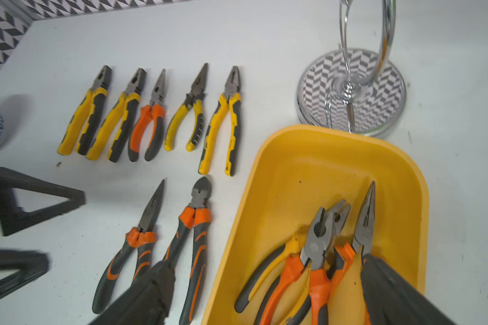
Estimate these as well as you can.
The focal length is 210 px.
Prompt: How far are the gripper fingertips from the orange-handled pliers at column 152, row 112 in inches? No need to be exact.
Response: approximately 13 inches

